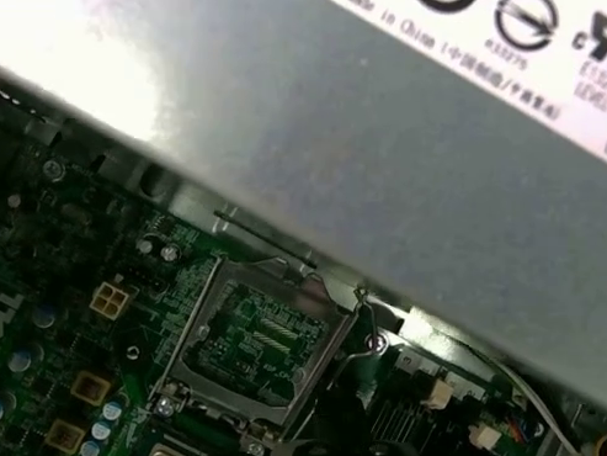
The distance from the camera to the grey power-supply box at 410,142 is 1.6 in.
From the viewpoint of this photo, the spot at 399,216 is 1.6 in away.
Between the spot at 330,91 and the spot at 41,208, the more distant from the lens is the spot at 41,208.
